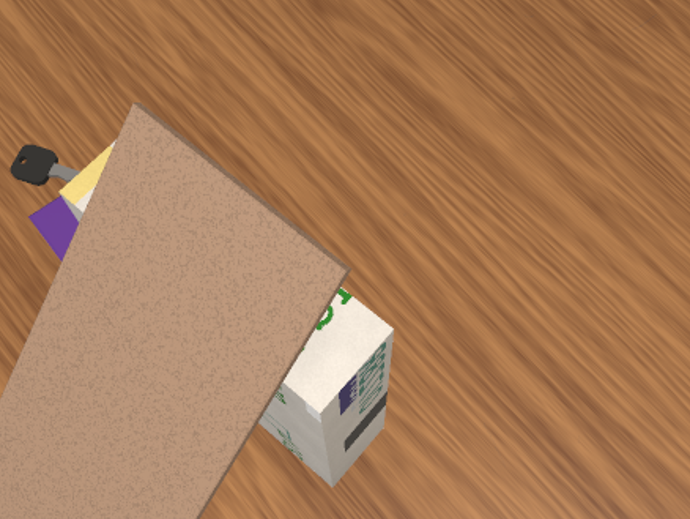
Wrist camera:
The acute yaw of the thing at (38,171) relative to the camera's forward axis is 68°.
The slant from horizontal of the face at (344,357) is 0°.
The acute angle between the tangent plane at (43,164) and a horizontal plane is 1°.
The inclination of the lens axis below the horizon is 67°.
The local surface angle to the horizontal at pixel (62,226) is 0°.
